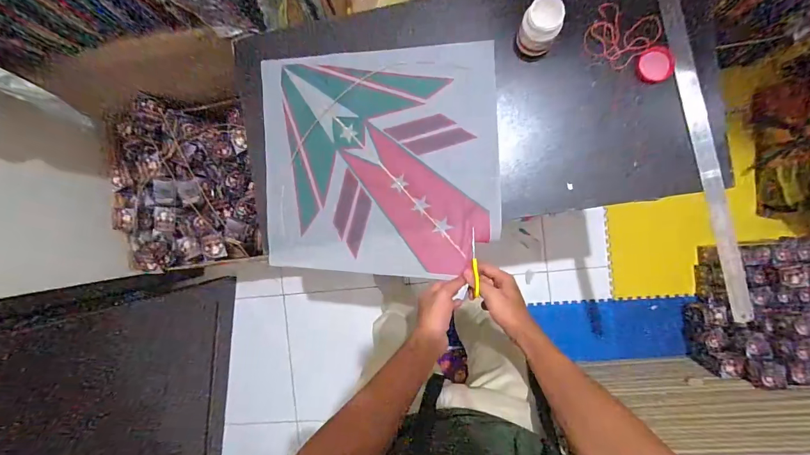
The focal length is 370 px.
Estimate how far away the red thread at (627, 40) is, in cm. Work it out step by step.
Opposite edges: (597, 8), (660, 41)
Real size ~ 11.6 cm
Size in the image = sqrt((660 - 597)**2 + (41 - 8)**2) = 71 px
Depth = focal length * real size / size in the image = 370 * 11.6 / 71 = 60.5 cm
